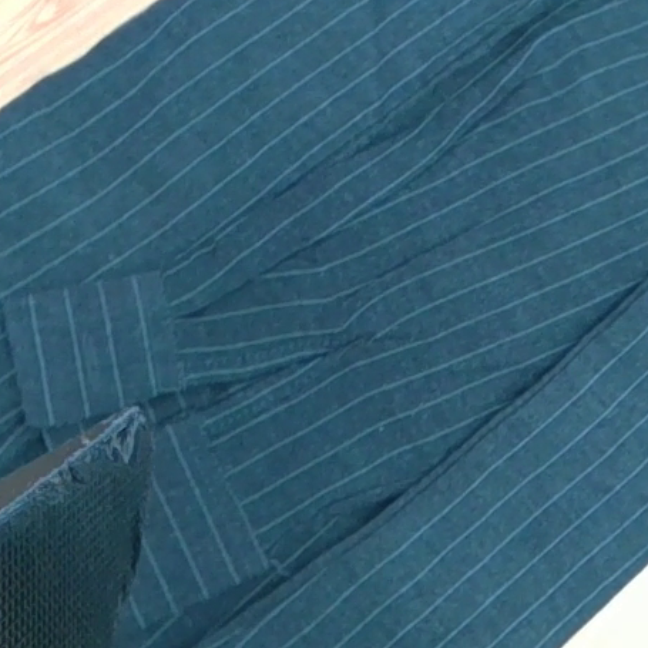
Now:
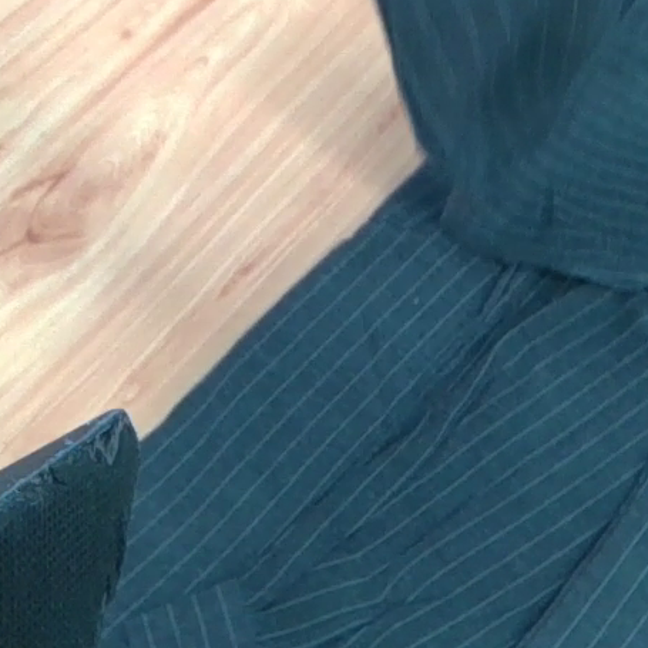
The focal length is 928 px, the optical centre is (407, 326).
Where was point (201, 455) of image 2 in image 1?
[131, 107]
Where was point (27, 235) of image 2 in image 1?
out of view
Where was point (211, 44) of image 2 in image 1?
out of view
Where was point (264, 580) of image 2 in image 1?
[195, 280]
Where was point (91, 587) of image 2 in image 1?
on the gripper
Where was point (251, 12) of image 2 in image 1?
out of view
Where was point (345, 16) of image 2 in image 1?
out of view
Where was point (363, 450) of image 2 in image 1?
[347, 141]
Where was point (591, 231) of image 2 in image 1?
out of view
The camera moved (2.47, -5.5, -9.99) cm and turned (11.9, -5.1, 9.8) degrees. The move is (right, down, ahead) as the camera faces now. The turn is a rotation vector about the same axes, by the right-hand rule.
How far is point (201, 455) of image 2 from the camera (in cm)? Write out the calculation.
In image 1: (131, 107)
Lens distortion: small
Without the rotation = (131, 107) rotated by (-11.9, 5.1, -9.8) degrees = (208, 346)
Parallax in y = 346 − 455 = -109 px
Pixels from centre = 346 − 326 = 20 px
Depth = (focal length × move down − pixels from centre × move ahead) ÷ parallax = (928 × (-5.5) − 20 × (-9.99)) ÷ (-109) = (-5104 − (-199.8)) ÷ (-109) = -4904.2 ÷ (-109) = 45.0 cm
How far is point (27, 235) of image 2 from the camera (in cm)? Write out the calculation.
In image 1: out of view, so can't triangulate
Estimated depth ≈ 50.8 cm
